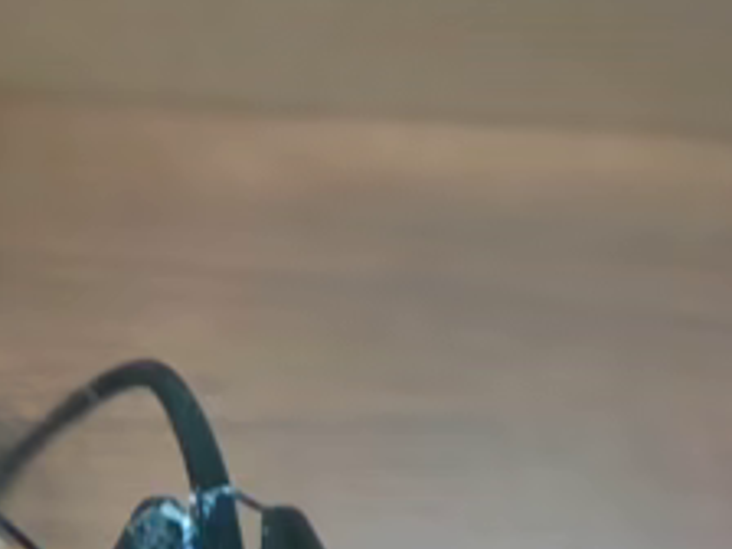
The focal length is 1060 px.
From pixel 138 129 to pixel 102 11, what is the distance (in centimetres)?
9.8

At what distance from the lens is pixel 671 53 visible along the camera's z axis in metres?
0.740

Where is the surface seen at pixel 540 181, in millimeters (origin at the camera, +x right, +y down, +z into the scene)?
(121, -67, 765)

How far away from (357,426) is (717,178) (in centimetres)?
31.3

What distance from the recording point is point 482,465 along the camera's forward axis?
0.630 m

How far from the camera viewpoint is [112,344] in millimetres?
693

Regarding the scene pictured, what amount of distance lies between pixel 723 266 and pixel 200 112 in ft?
1.301

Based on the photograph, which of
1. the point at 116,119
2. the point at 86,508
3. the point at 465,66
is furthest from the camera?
the point at 116,119

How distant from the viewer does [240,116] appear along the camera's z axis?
824 mm

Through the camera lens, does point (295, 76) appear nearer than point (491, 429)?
No

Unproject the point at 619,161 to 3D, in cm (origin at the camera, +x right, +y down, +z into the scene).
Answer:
(17.7, -8.2, 77.3)

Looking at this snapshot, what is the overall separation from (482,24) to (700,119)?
0.571 feet

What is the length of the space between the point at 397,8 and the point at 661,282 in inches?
10.04

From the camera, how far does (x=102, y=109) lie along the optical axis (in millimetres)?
839

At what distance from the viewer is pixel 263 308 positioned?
0.705m

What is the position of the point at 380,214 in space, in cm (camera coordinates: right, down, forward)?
(0.8, -4.4, 75.2)

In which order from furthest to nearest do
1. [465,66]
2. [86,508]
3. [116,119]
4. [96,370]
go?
[116,119]
[465,66]
[96,370]
[86,508]

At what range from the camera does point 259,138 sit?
807 mm

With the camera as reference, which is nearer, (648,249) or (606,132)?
(648,249)

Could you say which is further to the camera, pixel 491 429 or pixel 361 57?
pixel 361 57

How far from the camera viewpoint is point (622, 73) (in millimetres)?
761

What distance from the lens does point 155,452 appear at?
0.643 metres

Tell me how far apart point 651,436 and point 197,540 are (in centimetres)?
58.4
